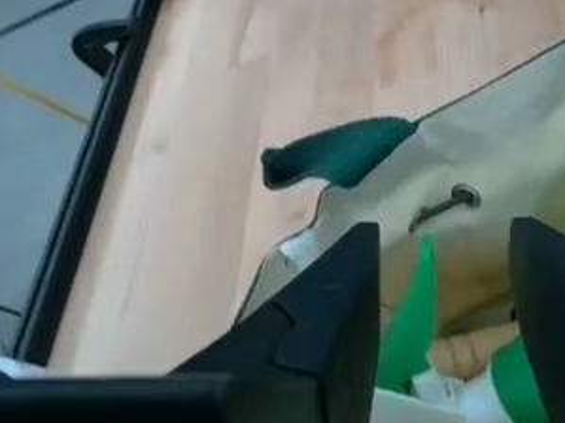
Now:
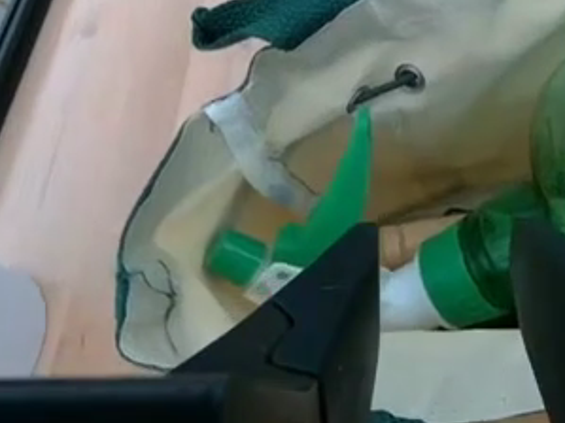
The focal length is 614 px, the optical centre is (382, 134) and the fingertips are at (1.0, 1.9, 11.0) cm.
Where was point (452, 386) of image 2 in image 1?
out of view
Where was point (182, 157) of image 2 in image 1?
[263, 291]
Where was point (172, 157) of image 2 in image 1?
[255, 291]
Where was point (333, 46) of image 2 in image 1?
[391, 177]
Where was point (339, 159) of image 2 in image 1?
[407, 279]
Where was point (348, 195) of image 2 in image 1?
[417, 315]
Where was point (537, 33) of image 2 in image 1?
out of view
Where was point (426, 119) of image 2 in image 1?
[484, 230]
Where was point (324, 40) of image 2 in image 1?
[382, 174]
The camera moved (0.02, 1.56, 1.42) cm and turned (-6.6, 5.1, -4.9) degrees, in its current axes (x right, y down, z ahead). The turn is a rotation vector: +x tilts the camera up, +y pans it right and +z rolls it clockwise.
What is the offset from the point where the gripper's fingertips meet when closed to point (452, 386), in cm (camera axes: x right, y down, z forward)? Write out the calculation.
Match in image 1: out of view, so can't triangulate
Estimated depth ≈ 13.8 cm
Right of the camera = (x - centre x) · depth / focal length = (452 - 382) · 13.8 / 614 = 1.6 cm
Down from the camera = (y - centre y) · depth / focal length = (386 - 134) · 13.8 / 614 = 5.7 cm
From the fingertips = (right, down, depth) - fingertips = (1.6, 5.7, 13.8) - (1.0, 1.9, 11.0) = (0.6, 3.8, 2.8) cm
Between the fingers? no
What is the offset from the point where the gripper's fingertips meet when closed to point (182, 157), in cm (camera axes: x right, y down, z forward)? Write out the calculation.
Match in image 1: (263, 291)
Lens distortion: small
Without the rotation = (263, 291) rotated by (6.6, -5.1, 4.9) degrees = (198, 207)
Disparity in y = 207 - 157 = 50 px
Pixels from centre = 207 - 134 = 73 px
Depth = (focal length · move down - pixels from centre · move ahead) / disparity = (614 · 1.56 - 73 · 1.42) / 50 = (957.84 - 103.66) / 50 = 854.18 / 50 = 17.1 cm
Right of the camera = (x - centre x) · depth / focal length = (182 - 382) · 17.1 / 614 = -5.6 cm
Down from the camera = (y - centre y) · depth / focal length = (157 - 134) · 17.1 / 614 = 0.6 cm
From the fingertips = (right, down, depth) - fingertips = (-5.6, 0.6, 17.1) - (1.0, 1.9, 11.0) = (-6.6, -1.3, 6.1) cm
Between the fingers? no
